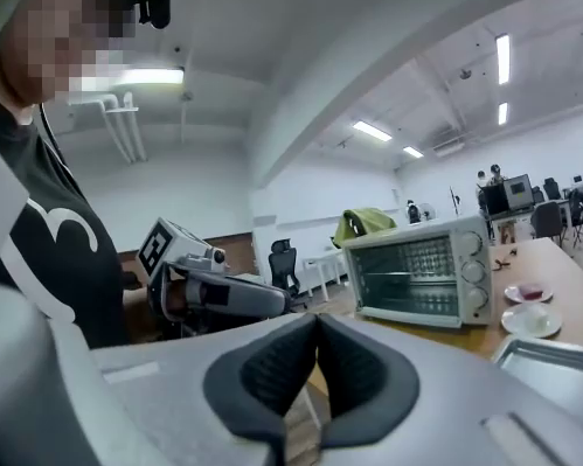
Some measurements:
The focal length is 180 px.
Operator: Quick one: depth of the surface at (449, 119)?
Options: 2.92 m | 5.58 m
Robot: 2.92 m
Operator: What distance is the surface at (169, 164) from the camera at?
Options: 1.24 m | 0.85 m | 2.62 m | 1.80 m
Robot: 2.62 m
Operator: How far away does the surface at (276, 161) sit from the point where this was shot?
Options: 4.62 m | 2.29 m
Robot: 2.29 m
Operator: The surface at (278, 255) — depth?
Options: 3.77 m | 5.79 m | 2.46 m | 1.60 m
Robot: 2.46 m
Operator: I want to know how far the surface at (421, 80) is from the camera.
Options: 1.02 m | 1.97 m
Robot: 1.97 m
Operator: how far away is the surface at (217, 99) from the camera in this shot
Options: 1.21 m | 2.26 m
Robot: 2.26 m
